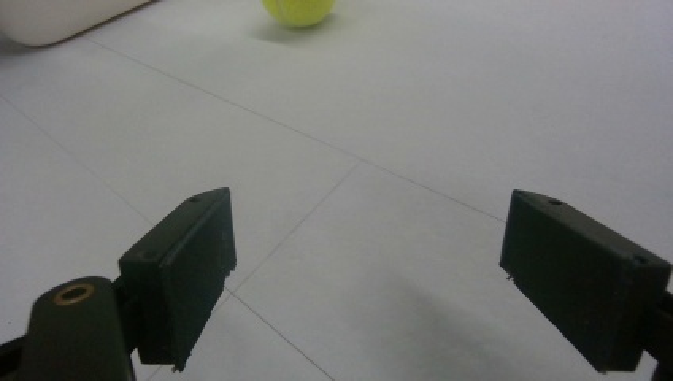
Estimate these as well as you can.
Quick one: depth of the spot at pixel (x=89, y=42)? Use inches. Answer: 13.2in
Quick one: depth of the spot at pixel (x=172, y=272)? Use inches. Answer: 2.6in
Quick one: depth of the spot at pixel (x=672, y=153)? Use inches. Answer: 6.5in
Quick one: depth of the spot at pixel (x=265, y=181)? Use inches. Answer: 7.2in
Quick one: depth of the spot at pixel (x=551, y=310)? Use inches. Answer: 3.0in
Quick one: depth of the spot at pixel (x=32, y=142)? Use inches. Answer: 9.1in
